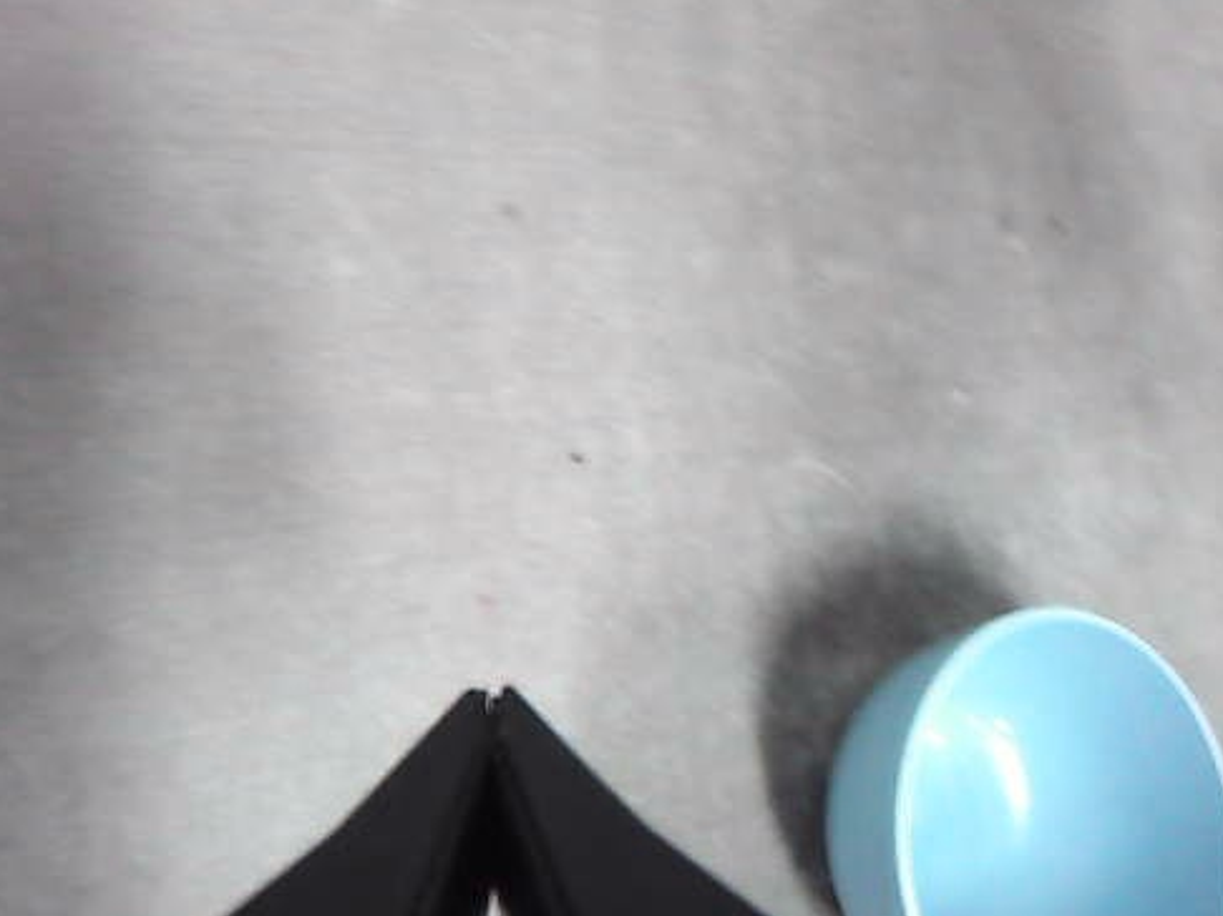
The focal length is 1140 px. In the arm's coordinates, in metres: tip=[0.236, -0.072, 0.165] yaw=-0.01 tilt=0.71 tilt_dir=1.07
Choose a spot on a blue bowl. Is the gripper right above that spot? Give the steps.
Blue bowl: at (1033, 781)
Going straight down, the gripper lands at: (238, 786)
Error right in the image: about 0.244 m
Error up in the image: about 0.000 m
Image right, in the arm's axes = (cos(yaw), sin(yaw)) = (cos(-0.01), sin(-0.01)) = (1.000, -0.010)
Image up, in the arm's axes = (-sin(yaw), cos(yaw)) = (0.010, 1.000)
Move = error right * image right + error up * image up = 0.244 * (1.000, -0.010) + 0.000 * (0.010, 1.000) = (0.244, -0.002) m
Target = tip + move = (0.236, -0.072) + (0.244, -0.002) = (0.480, -0.074) m
Length of the move = sqrt(0.244^2 + (-0.002)^2) = 0.244 m
Lined up (within 0.02 m)? 0.244 >= 0.02, so no
